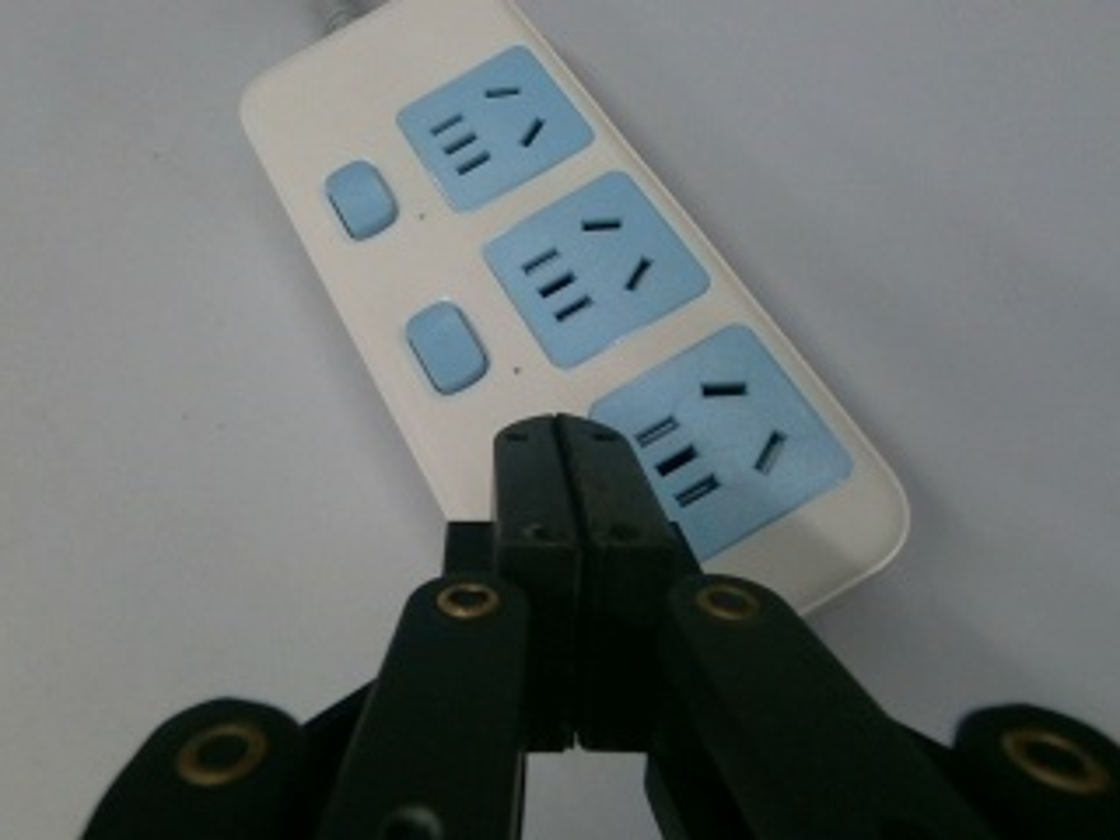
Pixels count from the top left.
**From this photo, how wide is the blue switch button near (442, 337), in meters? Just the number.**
0.011

